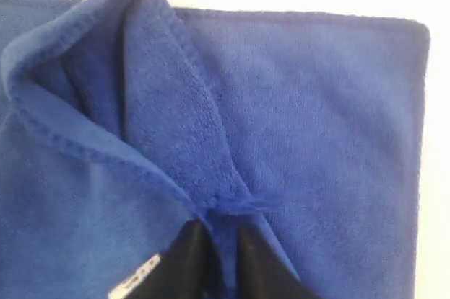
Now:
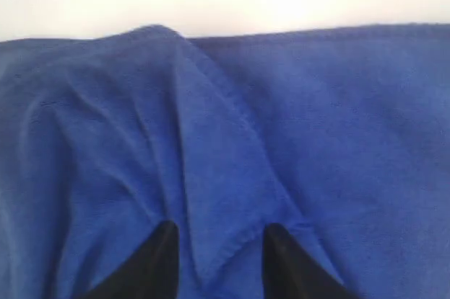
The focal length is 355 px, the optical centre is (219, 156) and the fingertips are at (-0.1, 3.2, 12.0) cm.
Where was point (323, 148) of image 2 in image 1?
[271, 124]
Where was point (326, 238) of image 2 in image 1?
[273, 215]
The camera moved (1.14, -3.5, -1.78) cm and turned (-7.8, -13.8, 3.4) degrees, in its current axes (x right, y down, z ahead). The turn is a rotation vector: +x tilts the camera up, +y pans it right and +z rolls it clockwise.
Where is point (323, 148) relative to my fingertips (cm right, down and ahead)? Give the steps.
Match in image 1: (271, 124)
Lens distortion: small
With the camera's turn undone = (271, 124) rotated by (7.8, 13.8, -3.4) degrees = (362, 64)
Parallax in y = 64 − 148 = -84 px
Pixels from centre = 64 − 156 = -92 px
Depth = (focal length × move down − pixels from centre × move ahead) ÷ parallax = (355 × (-3.5) − (-92) × (-1.78)) ÷ (-84) = (-1242.5 − 163.76) ÷ (-84) = -1406.26 ÷ (-84) = 16.7 cm
Right of the camera = (x − centre x) × depth ÷ focal length = (323 − 219) × 16.7 ÷ 355 = 4.9 cm
Down from the camera = (y − centre y) × depth ÷ focal length = (148 − 156) × 16.7 ÷ 355 = -0.4 cm
Offset = (right, down, depth) − fingertips = (4.9, -0.4, 16.7) − (-0.1, 3.2, 12.0) = (5.0, -3.6, 4.7) cm
Would the fingertips close on that exact spot? no
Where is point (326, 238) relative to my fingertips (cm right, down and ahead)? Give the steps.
Match in image 1: (273, 215)
Lens distortion: small
With the camera's turn undone = (273, 215) rotated by (7.8, 13.8, -3.4) degrees = (367, 162)
Parallax in y = 162 − 238 = -76 px
Pixels from centre = 162 − 156 = 6 px
Depth = (focal length × move down − pixels from centre × move ahead) ÷ parallax = (355 × (-3.5) − 6 × (-1.78)) ÷ (-76) = (-1242.5 − (-10.68)) ÷ (-76) = -1231.82 ÷ (-76) = 16.2 cm
Right of the camera = (x − centre x) × depth ÷ focal length = (326 − 219) × 16.2 ÷ 355 = 4.9 cm
Down from the camera = (y − centre y) × depth ÷ focal length = (238 − 156) × 16.2 ÷ 355 = 3.7 cm
Offset = (right, down, depth) − fingertips = (4.9, 3.7, 16.2) − (-0.1, 3.2, 12.0) = (5.0, 0.5, 4.2) cm
Would the fingertips close on that exact spot? no
